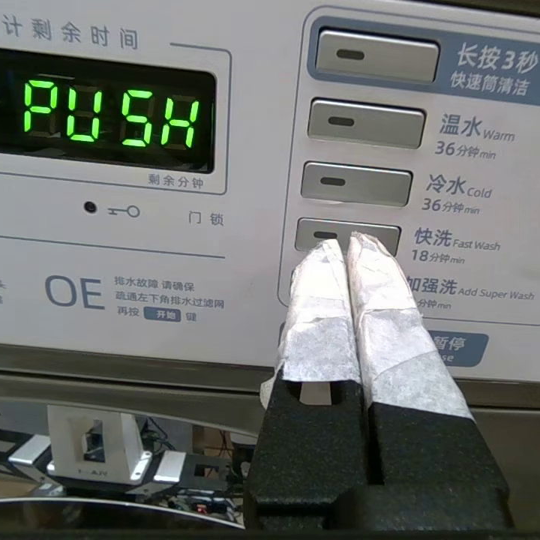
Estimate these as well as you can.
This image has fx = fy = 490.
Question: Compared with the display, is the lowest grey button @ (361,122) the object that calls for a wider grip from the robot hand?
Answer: no

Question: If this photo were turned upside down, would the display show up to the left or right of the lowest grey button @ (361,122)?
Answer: right

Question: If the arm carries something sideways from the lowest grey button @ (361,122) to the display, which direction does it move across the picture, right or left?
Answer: left

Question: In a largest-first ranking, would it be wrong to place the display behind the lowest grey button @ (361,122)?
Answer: yes

